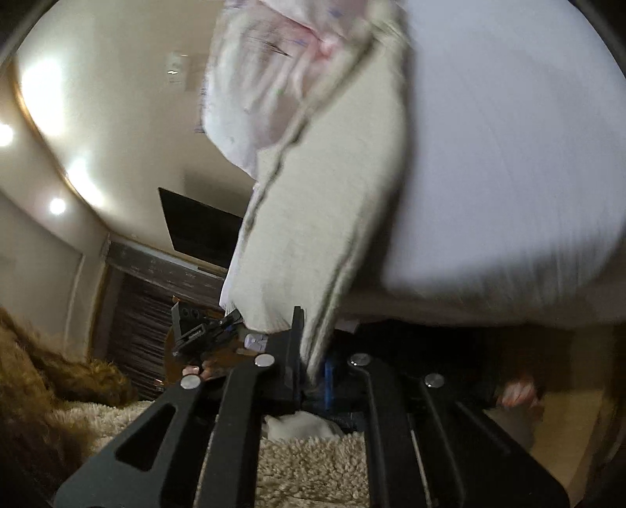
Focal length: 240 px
distance from camera to the point at <118, 331> (metres)	3.47
dark screen (x, y)	<200, 231>
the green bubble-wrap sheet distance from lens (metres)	not in this picture
